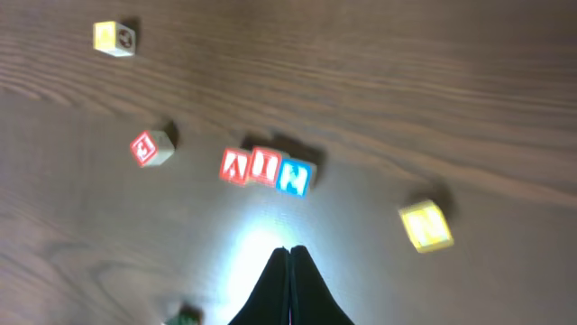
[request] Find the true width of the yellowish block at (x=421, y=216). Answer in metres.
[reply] about 0.032 meters
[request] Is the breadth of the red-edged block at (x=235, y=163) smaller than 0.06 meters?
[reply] yes
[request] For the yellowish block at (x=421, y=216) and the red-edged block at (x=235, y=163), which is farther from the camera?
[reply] the red-edged block
